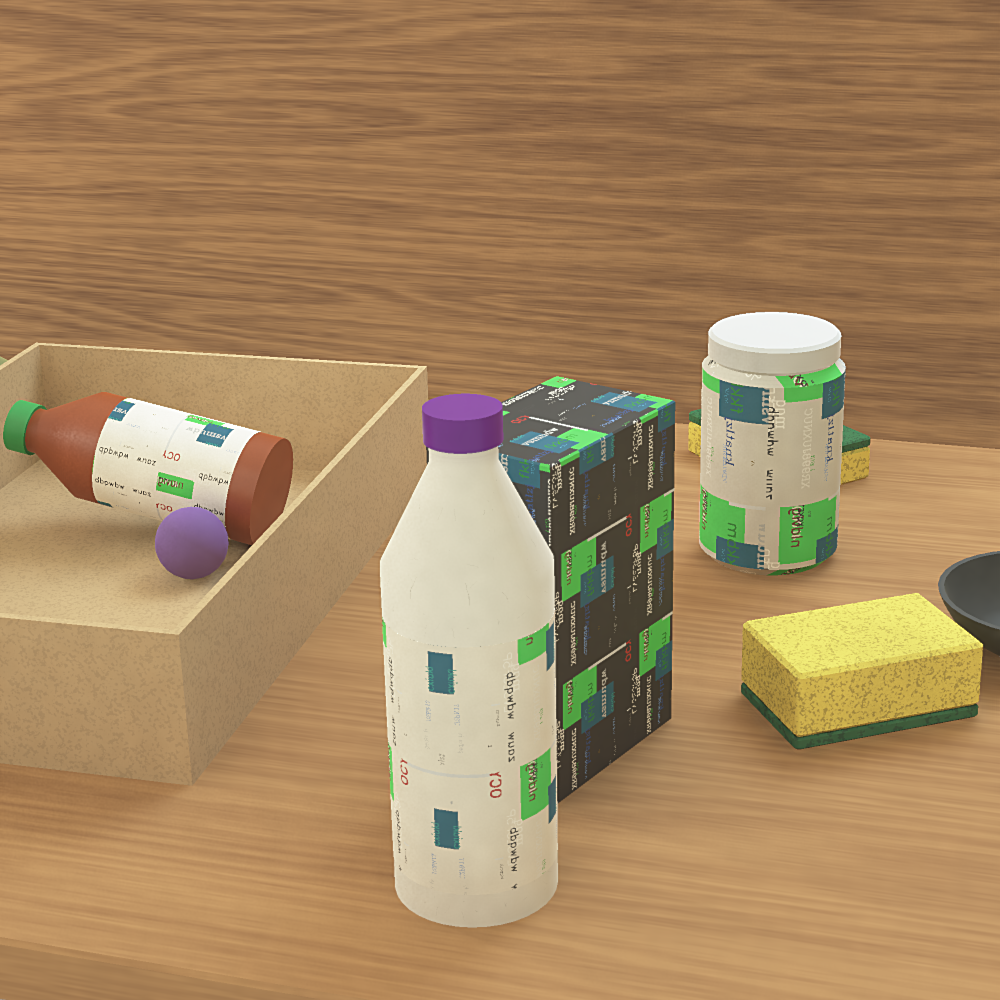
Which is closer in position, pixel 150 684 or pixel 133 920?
pixel 133 920

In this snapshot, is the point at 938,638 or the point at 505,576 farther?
the point at 938,638

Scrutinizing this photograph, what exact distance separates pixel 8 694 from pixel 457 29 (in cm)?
70.4

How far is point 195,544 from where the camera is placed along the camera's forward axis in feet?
3.485

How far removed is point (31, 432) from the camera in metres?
1.132

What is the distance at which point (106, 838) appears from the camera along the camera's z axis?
0.842 m

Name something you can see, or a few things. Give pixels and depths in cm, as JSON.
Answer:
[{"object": "bottle", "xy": [157, 460], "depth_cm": 109.8}, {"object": "ball", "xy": [191, 542], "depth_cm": 106.2}]

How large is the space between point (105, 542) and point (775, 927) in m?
0.516

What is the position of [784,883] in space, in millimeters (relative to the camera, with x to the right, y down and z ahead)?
(115, 156, 799)

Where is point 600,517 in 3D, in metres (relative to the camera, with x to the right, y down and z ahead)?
(0.043, 0.007, 0.838)

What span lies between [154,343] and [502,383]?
29.2 cm

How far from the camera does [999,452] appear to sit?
1248 mm

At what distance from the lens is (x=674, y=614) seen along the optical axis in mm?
1037

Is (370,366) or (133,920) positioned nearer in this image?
(133,920)

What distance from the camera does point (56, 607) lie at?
1.054 m

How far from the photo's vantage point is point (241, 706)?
934 mm

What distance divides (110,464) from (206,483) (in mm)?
58

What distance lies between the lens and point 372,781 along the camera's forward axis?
882 millimetres
